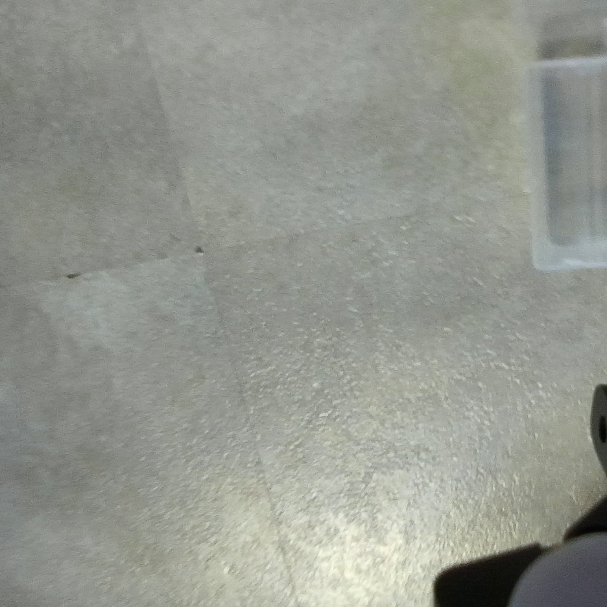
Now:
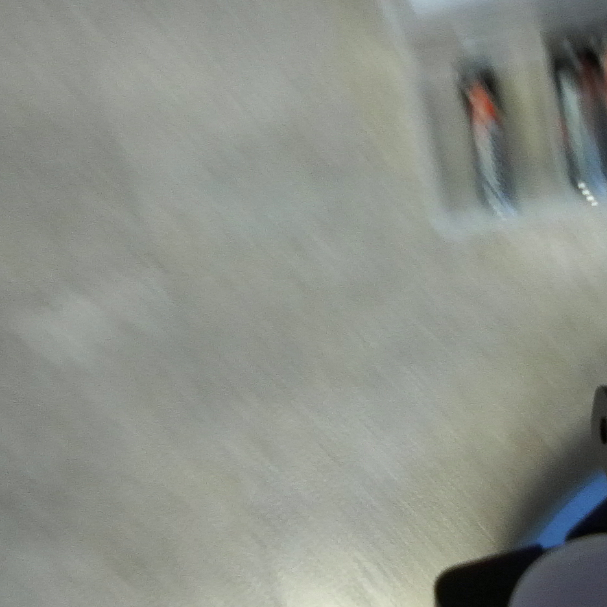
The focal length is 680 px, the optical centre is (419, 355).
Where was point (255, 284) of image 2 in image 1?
[307, 284]
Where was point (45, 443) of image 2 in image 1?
[65, 423]
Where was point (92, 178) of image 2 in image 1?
[128, 136]
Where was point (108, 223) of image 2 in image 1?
[144, 191]
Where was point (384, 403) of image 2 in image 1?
[441, 439]
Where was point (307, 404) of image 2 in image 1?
[353, 427]
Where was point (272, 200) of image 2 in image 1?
[337, 188]
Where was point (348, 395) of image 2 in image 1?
[401, 424]
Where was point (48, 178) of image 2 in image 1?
[79, 129]
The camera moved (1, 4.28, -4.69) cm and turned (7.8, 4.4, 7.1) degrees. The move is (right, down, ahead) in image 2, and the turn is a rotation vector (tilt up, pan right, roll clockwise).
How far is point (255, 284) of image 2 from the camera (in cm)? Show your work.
In image 1: (307, 284)
Lens distortion: small
Without the rotation = (307, 284) rotated by (-7.8, -4.4, -7.1) degrees = (251, 394)
Disparity in y = 394 − 284 = 110 px
Pixels from centre = 394 − 355 = 39 px
Depth = (focal length × move down − pixels from centre × move ahead) / disparity = (680 × 4.28 − 39 × (-4.69)) / 110 = (2910.4 − (-182.91)) / 110 = 3093.31 / 110 = 28.1 cm
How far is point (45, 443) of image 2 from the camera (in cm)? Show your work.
In image 1: (65, 423)
Lens distortion: small
Without the rotation = (65, 423) rotated by (-7.8, -4.4, -7.1) degrees = (2, 574)
Disparity in y = 574 − 443 = 131 px
Pixels from centre = 574 − 355 = 219 px
Depth = (focal length × move down − pixels from centre × move ahead) / disparity = (680 × 4.28 − 219 × (-4.69)) / 131 = (2910.4 − (-1027.11)) / 131 = 3937.51 / 131 = 30.1 cm
